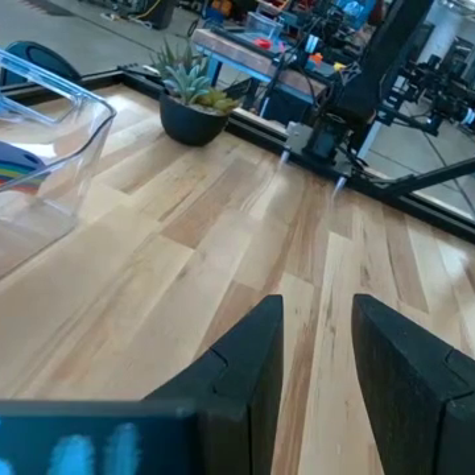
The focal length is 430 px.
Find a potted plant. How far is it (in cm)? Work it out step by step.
Pixel: (197, 107)
Endpoints: (156, 61), (216, 135)
Apparent size = √((216 − 156)² + (135 − 61)²) = 95 px
Actual size ≈ 13.4 cm
Depth = focal length × actual size ÷ apparent size = 430 × 13.4 ÷ 95 = 60.7 cm
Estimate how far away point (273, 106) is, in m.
1.851
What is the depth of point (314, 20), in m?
2.240
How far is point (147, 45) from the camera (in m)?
4.520
